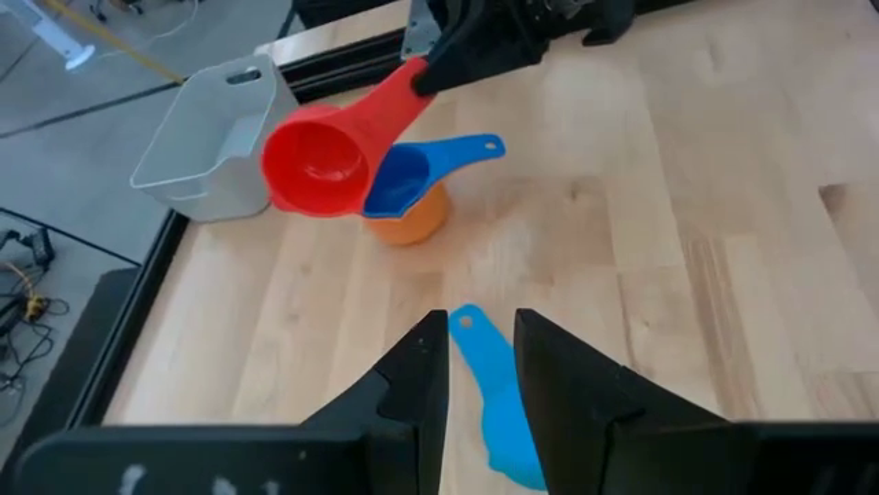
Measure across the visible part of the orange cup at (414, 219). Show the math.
Actual size: about 7.1 cm
Edge pixels: (378, 237), (450, 202)
Size in the image = sqrt((450 - 378)^2 + (237 - 202)^2) = 80 px
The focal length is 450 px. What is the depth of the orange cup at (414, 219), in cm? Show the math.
Depth = focal length * actual size / size in the image = 450 * 7.1 / 80 = 39.9 cm
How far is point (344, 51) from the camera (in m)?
0.59
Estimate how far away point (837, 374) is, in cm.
25.4
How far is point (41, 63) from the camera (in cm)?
396.1
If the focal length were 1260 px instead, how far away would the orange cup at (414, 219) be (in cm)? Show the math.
Depth = focal length * actual size / size in the image = 1260 * 7.1 / 80 = 111.8 cm
